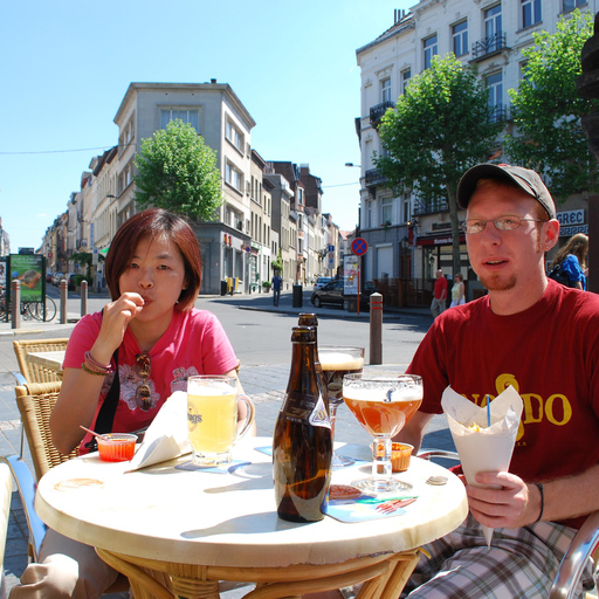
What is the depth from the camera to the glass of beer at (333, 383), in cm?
189.7
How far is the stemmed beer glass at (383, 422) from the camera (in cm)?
142.9
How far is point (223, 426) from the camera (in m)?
1.59
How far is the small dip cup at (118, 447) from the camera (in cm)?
165.3
